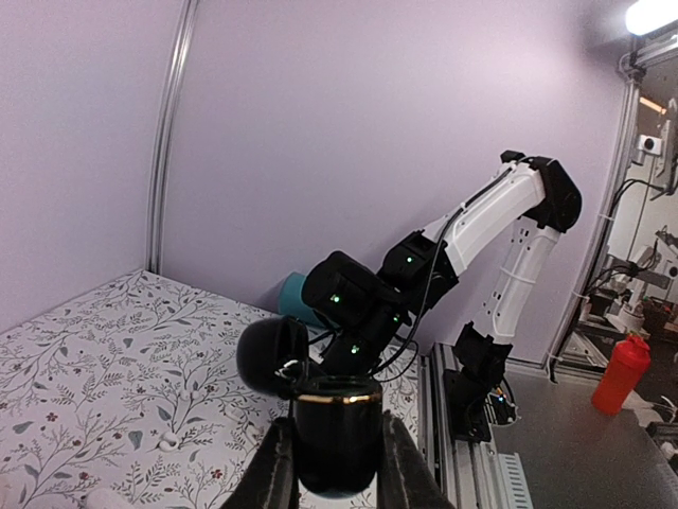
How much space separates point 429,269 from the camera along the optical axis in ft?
1.26

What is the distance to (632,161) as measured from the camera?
583mm

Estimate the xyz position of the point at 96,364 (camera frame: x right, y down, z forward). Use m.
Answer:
(-0.378, 0.181, 0.467)

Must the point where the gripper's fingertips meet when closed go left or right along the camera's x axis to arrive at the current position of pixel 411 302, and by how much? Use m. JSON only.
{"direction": "right", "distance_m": 0.083}

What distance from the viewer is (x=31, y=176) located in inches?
17.97

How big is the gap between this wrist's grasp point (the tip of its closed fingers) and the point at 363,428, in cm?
1.9

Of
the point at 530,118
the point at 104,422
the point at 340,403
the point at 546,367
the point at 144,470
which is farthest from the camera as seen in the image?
the point at 546,367

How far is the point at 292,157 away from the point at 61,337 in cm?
58.2

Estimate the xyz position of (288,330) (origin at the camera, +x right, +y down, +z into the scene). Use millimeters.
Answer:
(-48, 81, 358)

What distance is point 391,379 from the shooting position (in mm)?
625

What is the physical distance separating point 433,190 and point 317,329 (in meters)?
0.38

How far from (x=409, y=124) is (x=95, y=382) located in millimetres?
722

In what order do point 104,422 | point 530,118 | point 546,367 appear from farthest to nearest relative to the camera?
1. point 546,367
2. point 530,118
3. point 104,422

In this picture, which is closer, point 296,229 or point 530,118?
point 530,118

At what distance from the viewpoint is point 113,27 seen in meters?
0.52

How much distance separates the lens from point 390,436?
0.08m

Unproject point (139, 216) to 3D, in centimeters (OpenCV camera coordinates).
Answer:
(-48.2, -8.1, 79.6)

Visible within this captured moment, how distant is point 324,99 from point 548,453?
789 mm

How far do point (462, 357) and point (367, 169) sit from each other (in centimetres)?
41.1

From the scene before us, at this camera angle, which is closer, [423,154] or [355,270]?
[355,270]

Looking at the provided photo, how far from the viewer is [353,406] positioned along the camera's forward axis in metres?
0.08

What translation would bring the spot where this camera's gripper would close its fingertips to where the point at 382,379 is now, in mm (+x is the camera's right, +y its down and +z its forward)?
(85, 181, 529)

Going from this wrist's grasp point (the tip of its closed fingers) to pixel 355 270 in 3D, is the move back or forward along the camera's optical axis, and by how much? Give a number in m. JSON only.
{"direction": "forward", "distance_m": 0.283}

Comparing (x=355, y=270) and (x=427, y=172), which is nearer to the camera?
(x=355, y=270)

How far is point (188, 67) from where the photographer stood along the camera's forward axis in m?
0.75

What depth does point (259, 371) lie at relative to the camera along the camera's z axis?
0.34m

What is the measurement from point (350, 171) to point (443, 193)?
0.20 m
